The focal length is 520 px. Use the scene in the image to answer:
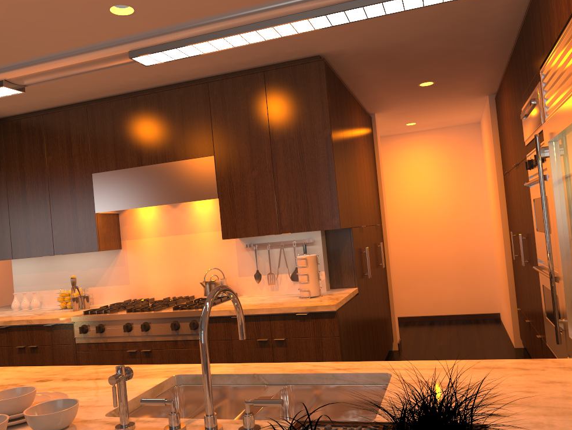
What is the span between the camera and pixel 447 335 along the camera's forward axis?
6.09 meters

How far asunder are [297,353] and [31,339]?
82.2 inches

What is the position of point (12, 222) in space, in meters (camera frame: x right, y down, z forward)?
(-2.31, 0.06, 4.39)

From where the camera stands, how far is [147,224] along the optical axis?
14.2 ft

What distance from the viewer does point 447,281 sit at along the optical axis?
6.97 meters

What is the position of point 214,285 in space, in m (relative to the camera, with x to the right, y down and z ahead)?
(-0.54, 0.53, 3.90)

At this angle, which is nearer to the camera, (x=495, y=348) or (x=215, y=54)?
(x=215, y=54)

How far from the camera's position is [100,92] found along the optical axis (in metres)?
4.02

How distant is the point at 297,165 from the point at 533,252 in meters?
1.82

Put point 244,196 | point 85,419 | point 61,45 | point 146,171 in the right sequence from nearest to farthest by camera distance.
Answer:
1. point 85,419
2. point 61,45
3. point 244,196
4. point 146,171

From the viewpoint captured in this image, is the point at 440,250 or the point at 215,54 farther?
the point at 440,250

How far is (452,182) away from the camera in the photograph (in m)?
6.96

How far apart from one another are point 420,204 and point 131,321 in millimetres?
4620

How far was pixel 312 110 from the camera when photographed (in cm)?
360

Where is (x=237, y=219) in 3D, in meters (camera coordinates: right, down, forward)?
(-0.35, 0.03, 3.76)

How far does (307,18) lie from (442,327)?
606 centimetres

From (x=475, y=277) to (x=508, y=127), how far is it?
295 cm

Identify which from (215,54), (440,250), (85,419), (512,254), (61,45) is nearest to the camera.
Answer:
(85,419)

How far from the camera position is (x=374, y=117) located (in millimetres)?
5694

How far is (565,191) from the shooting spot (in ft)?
8.30

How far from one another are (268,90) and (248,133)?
335mm

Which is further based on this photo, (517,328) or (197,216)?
(517,328)

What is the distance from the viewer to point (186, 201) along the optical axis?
12.8ft
